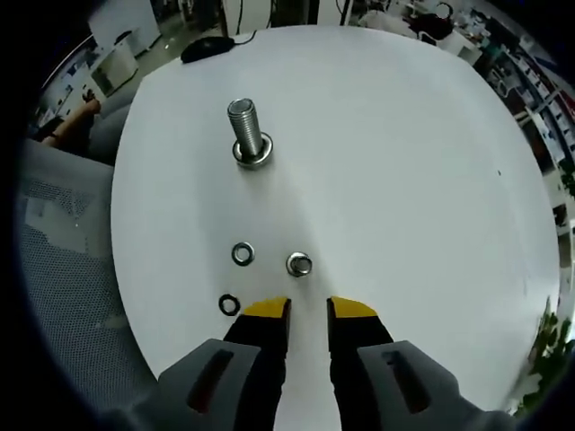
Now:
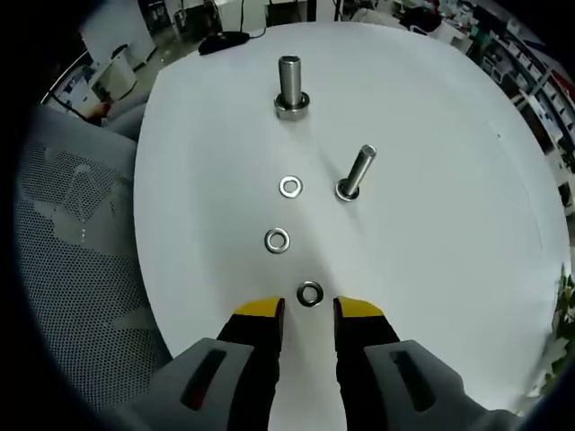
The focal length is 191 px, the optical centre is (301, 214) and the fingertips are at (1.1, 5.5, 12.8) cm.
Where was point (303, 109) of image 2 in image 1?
[263, 158]
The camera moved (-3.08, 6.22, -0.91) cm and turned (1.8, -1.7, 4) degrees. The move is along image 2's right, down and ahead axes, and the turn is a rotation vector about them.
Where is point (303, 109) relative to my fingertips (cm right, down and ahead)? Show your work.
Match in image 1: (263, 158)
Lens distortion: too large to triangulate
Depth ≈ 16.3 cm
Right of the camera ≈ 0.1 cm
Down from the camera ≈ -10.2 cm
Offset = (right, down, depth) − fingertips = (0.1, -10.2, 16.3) − (1.1, 5.5, 12.8) = (-1.0, -15.7, 3.5) cm
If I closed now, would that point be between the fingertips? no
